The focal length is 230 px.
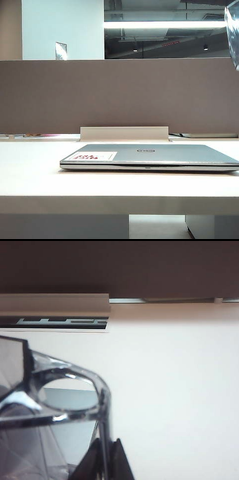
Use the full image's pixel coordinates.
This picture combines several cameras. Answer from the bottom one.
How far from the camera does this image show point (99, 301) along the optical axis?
65.1 cm

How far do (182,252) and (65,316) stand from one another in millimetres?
361

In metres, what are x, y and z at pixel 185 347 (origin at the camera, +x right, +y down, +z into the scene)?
(0.156, -0.030, 0.526)

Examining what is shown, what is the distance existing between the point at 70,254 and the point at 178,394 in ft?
1.473

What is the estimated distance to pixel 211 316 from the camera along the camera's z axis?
613mm

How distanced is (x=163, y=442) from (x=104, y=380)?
0.571ft

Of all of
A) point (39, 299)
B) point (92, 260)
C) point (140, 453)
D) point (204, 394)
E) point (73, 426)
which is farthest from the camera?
point (39, 299)

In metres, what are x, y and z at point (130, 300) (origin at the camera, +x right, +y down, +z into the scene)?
(0.035, -0.189, 0.711)

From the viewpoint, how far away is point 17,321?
0.669 metres

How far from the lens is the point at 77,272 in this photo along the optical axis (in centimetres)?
63.0

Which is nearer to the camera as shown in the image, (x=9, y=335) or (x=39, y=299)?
(x=9, y=335)

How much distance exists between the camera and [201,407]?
40.1 centimetres

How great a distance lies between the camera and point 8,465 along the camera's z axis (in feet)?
1.103

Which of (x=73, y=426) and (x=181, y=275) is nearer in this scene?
(x=73, y=426)

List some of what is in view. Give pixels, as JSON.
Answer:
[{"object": "water cup", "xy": [42, 400]}]

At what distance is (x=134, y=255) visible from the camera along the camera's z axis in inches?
22.79

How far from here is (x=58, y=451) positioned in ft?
1.135

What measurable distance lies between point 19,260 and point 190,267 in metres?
0.458
